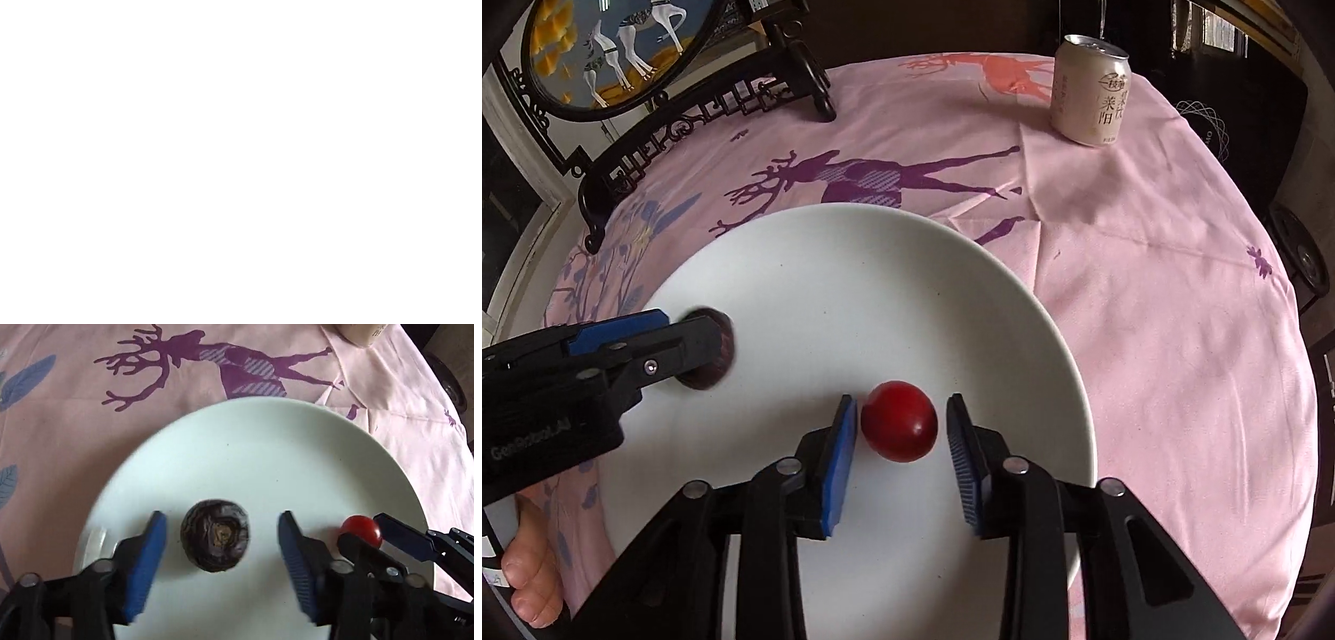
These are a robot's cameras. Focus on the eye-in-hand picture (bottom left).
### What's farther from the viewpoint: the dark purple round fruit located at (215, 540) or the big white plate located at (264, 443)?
The big white plate is more distant.

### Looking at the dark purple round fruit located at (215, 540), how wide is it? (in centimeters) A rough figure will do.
About 4 centimeters.

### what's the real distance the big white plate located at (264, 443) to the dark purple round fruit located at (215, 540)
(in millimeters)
That's roughly 79 millimeters.

